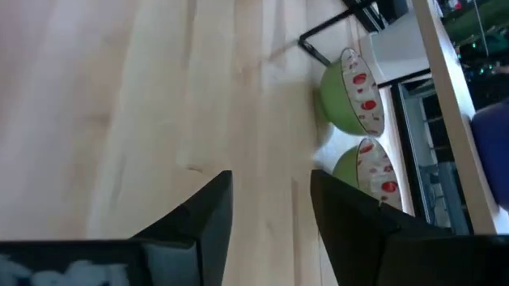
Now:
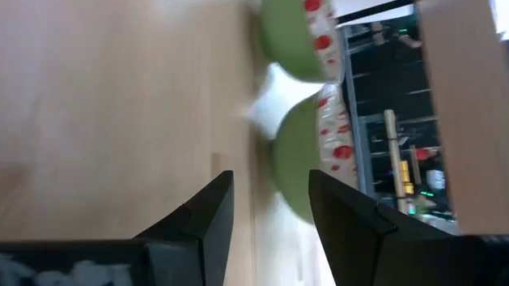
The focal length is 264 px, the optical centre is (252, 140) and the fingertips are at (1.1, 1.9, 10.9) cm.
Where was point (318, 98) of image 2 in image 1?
[362, 145]
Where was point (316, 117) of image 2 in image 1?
[363, 158]
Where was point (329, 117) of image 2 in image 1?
[375, 159]
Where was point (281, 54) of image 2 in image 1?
[334, 117]
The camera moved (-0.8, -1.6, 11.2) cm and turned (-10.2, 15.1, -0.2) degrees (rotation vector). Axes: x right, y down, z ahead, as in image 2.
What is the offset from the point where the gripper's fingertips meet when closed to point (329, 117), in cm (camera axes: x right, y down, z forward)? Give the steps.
In image 1: (375, 159)
Lens distortion: small
Corrected for the turn = (375, 159) rotated by (10.2, -15.1, 0.2) degrees = (298, 112)
Disparity in x = 298 − 329 = -31 px
Pixels from centre = 298 − 252 = 46 px
Depth = (focal length × move right − pixels from centre × move ahead) ÷ disparity = (264 × (-0.8) − 46 × 11.2) ÷ (-31) = (-211.2 − 515.2) ÷ (-31) = -726.4 ÷ (-31) = 23.4 cm
Right of the camera = (x − centre x) × depth ÷ focal length = (329 − 252) × 23.4 ÷ 264 = 6.8 cm
Down from the camera = (y − centre y) × depth ÷ focal length = (117 − 140) × 23.4 ÷ 264 = -2.0 cm
From the fingertips = (right, down, depth) − fingertips = (6.8, -2.0, 23.4) − (1.1, 1.9, 10.9) = (5.7, -3.9, 12.5) cm
Would closing now pinch that exact spot? no
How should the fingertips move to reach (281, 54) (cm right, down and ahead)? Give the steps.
In image 1: (334, 117)
Lens distortion: small, but the shift is too small to rely on once the turn is undone
Depth ≈ 20.6 cm
Right of the camera = (x − centre x) × depth ÷ focal length = (281 − 252) × 20.6 ÷ 264 = 2.3 cm
Down from the camera = (y − centre y) × depth ÷ focal length = (54 − 140) × 20.6 ÷ 264 = -6.7 cm
From the fingertips = (right, down, depth) − fingertips = (2.3, -6.7, 20.6) − (1.1, 1.9, 10.9) = (1.2, -8.6, 9.7) cm
Would closing now pinch that exact spot? no
